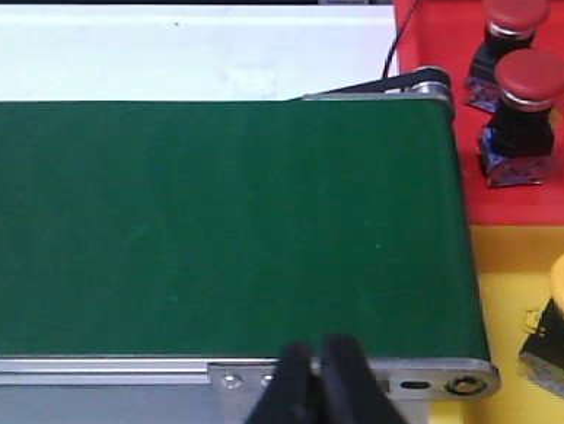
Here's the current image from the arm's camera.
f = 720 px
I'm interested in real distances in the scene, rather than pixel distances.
1. I'd like to know the distance between point (418, 174) and point (114, 69). Tell me briefly.
Somewhere around 26.2 centimetres.
2. How far off is point (418, 174) from whoever took this picture? Tell me briefly.
It's roughly 33.8 centimetres from the lens.
3. How far away from the viewer does point (279, 51) sit? Tell me briefly.
Around 51.1 centimetres.
4. Is point (407, 245) at less than 70 centimetres from the camera? Write 1 for yes and 0 for no.
1
